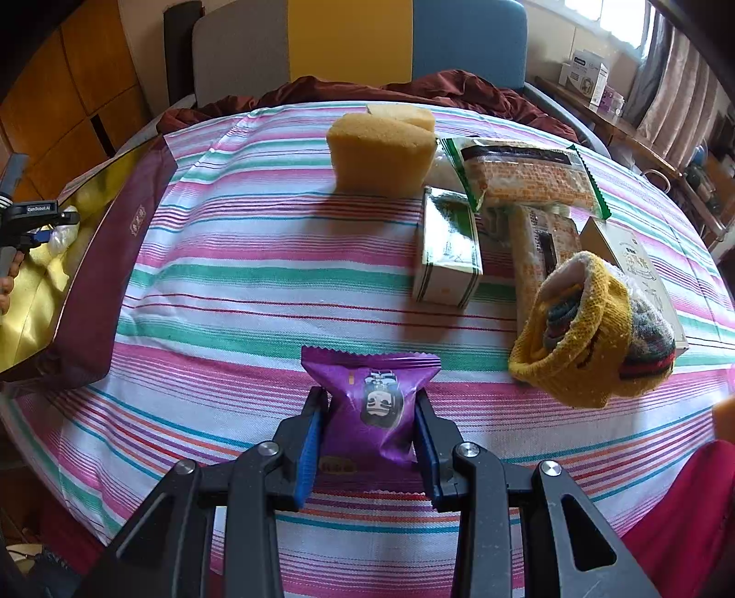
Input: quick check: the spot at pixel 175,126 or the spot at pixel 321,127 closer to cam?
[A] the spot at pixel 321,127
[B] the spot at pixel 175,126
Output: A
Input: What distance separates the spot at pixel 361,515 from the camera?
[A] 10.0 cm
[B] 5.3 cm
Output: A
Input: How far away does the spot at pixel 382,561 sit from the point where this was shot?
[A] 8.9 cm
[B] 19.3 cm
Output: A
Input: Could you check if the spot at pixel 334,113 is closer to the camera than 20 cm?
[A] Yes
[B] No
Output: B
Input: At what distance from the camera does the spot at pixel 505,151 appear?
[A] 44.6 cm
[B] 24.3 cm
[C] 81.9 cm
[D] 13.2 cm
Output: D
